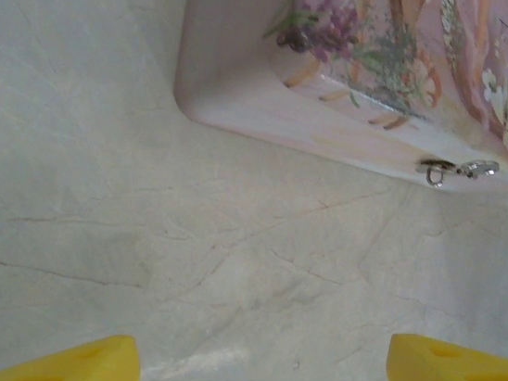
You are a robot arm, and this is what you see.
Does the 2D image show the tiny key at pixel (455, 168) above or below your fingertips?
above
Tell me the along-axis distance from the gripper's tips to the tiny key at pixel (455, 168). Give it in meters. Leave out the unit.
0.094
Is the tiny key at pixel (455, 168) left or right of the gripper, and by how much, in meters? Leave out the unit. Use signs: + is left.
-0.091
